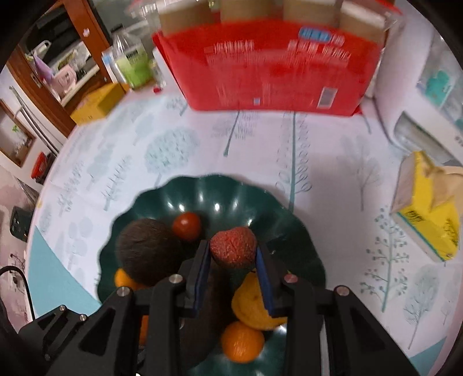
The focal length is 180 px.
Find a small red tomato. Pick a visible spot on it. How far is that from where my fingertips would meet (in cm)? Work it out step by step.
Where the fingertips would meet: pixel (233, 247), depth ≈ 12.9 cm
Small red tomato: pixel (187, 225), depth ≈ 16.0 cm
Forward = object depth - fingertip depth = 16.0 - 12.9 = 3.1 cm
Right of the fingertips ≈ -4.3 cm
Down from the fingertips ≈ -1.2 cm
Straight-line distance = √(forward² + right² + down²) = √(3.1² + (-4.3)² + (-1.2)²) = 5.4 cm
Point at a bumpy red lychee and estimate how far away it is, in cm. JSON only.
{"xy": [233, 247], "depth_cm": 10.7}
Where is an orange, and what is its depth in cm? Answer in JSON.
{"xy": [242, 342], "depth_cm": 10.2}
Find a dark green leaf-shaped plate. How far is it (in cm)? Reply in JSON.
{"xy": [225, 204], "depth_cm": 17.3}
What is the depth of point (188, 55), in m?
0.146
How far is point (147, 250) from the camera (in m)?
0.121
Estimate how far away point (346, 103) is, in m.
0.187
